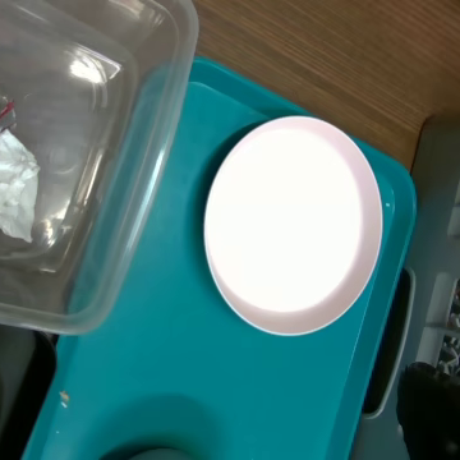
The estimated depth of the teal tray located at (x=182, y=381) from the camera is 344 mm.
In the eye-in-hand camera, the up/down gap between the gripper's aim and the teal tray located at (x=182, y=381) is 191 mm down.
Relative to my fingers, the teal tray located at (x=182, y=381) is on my left.
